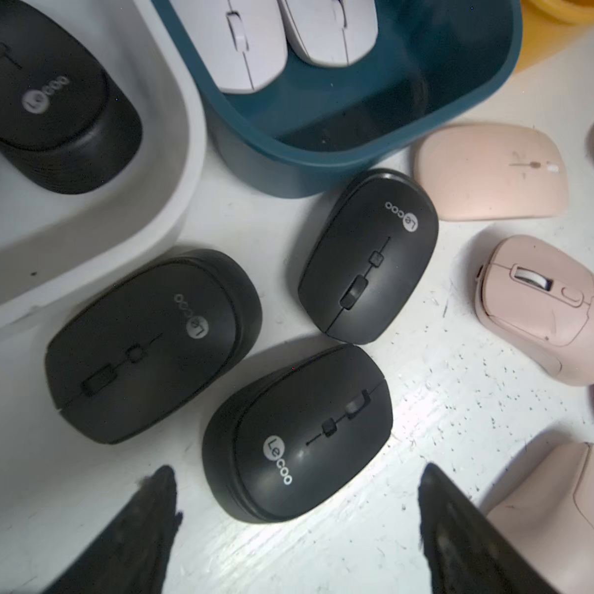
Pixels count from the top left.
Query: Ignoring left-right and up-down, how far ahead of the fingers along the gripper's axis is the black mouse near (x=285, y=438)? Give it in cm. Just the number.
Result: 4.2
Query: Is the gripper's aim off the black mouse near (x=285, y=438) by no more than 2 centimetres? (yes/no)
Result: No
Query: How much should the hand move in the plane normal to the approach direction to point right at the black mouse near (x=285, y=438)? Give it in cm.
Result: left 0.5 / down 3.4
